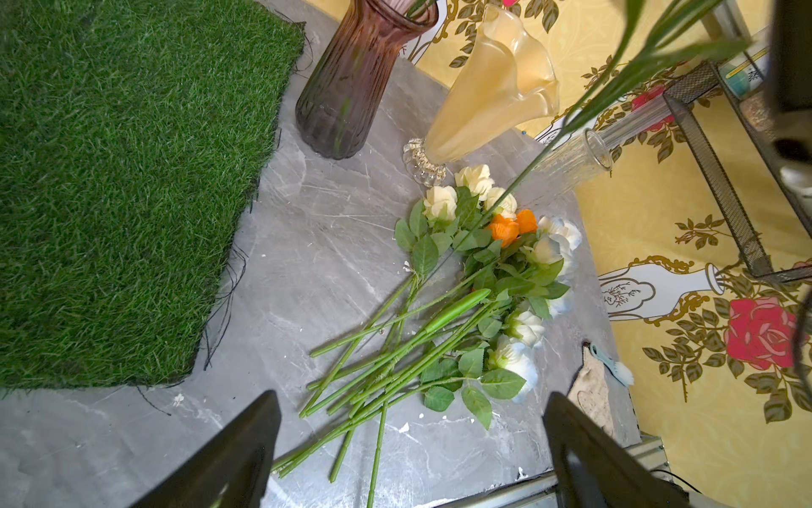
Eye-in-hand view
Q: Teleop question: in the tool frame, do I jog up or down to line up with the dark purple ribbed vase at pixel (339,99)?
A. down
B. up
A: B. up
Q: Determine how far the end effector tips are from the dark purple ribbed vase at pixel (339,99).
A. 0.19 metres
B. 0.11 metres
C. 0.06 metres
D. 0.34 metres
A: D. 0.34 metres
